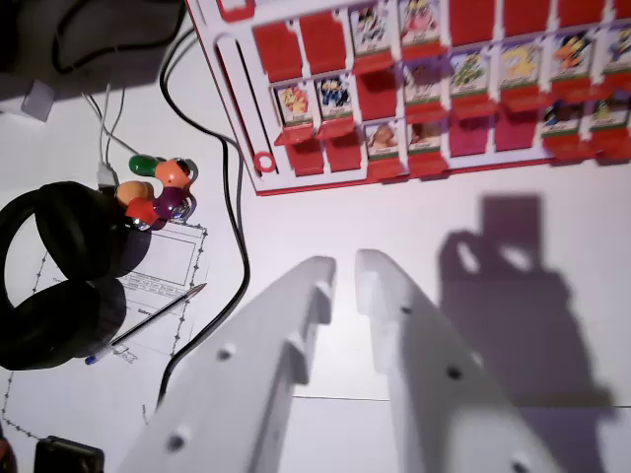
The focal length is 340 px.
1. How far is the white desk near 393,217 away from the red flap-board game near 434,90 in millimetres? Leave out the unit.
100
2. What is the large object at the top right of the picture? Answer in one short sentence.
It is a red game board with rows of flip-up picture cards.
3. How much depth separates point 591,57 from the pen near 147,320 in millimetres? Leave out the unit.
108
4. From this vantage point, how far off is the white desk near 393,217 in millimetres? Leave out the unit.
284
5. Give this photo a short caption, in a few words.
Robot gripper above a cluttered white table
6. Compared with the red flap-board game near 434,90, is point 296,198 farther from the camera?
yes
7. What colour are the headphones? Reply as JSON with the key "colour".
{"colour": "black"}
